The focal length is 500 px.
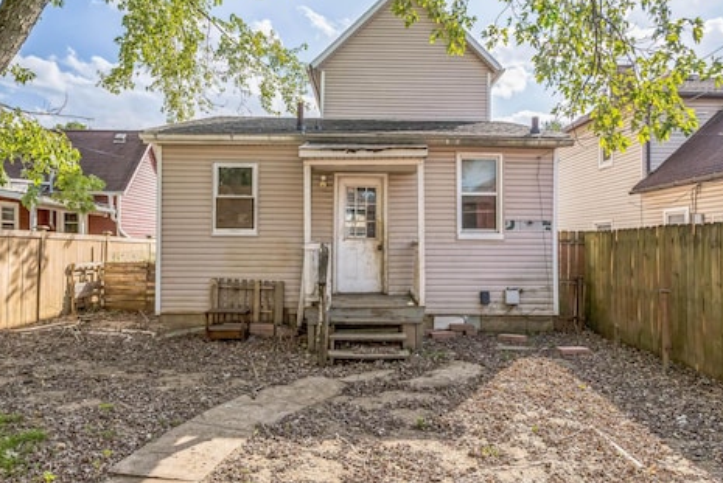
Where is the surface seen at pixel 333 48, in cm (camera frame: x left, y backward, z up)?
(57, -1034, 401)

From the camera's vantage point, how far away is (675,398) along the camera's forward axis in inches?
202

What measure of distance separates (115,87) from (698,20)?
331 inches

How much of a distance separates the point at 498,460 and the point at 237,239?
638 cm

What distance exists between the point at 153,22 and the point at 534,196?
6.78 meters

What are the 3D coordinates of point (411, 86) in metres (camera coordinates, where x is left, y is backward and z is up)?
(-1.05, -10.41, 3.26)

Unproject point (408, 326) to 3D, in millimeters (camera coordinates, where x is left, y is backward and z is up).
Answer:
(-714, -7508, -1303)

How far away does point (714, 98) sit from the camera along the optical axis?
14143mm

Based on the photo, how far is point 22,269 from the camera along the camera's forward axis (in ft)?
32.2

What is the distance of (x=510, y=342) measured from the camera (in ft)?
26.7

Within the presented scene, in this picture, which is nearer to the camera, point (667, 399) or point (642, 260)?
point (667, 399)

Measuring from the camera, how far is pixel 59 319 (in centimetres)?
1065

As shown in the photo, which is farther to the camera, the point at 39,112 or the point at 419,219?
the point at 419,219

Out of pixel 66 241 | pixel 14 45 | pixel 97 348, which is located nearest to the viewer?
pixel 14 45

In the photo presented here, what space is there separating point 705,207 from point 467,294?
24.4ft

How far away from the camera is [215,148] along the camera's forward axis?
350 inches

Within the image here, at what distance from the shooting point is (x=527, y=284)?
894cm

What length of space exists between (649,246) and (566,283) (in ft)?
7.52

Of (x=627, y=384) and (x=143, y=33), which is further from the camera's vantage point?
(x=143, y=33)

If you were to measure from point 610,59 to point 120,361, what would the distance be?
7346mm

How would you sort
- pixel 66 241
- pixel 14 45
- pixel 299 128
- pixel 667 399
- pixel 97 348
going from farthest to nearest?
1. pixel 66 241
2. pixel 299 128
3. pixel 97 348
4. pixel 667 399
5. pixel 14 45

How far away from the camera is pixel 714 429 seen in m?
4.27

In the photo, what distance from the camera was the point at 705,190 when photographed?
1195cm
